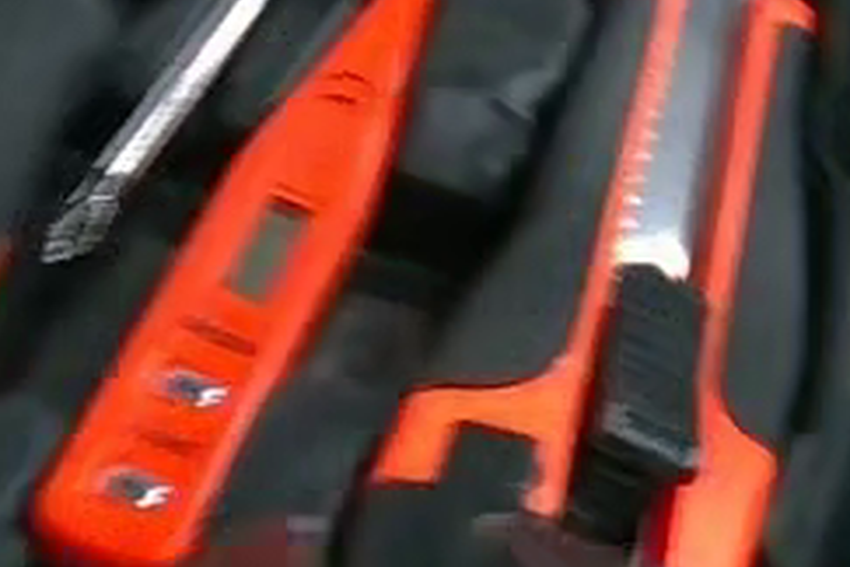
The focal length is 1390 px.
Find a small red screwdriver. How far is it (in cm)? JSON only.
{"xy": [236, 281], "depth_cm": 15.1}
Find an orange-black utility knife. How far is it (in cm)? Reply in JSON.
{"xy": [673, 246], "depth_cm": 15.1}
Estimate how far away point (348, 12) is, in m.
0.18
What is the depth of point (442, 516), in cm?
12.2
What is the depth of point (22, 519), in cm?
13.4
